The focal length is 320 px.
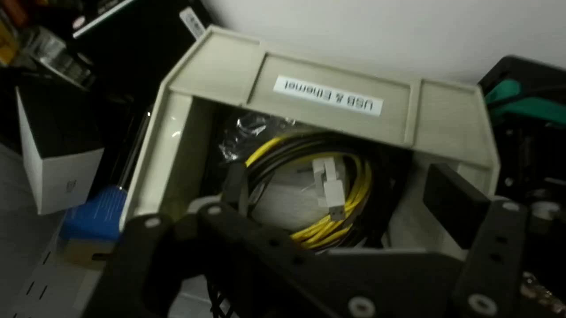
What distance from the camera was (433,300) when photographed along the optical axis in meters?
0.077

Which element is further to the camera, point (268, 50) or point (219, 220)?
point (268, 50)

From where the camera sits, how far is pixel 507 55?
0.221 meters

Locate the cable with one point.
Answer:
[332, 188]

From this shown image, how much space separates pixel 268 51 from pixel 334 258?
14.4 centimetres

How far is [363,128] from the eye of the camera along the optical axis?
180mm

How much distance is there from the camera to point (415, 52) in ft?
0.809

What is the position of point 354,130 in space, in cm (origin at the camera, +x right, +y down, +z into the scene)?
(3.9, -1.6, 17.9)

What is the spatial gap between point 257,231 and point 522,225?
0.276 ft

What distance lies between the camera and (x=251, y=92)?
18.6cm

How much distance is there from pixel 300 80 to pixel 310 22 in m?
0.087

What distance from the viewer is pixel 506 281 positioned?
2.87 inches

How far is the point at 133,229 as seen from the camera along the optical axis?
0.100 metres

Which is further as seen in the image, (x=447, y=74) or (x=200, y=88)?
(x=447, y=74)

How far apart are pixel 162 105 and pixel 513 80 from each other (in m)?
0.227

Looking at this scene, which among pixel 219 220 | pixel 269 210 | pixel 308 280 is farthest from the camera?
pixel 269 210

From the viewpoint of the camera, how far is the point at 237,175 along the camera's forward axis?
5.51 inches

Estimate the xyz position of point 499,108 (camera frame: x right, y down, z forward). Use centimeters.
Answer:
(14.3, -3.5, 21.7)
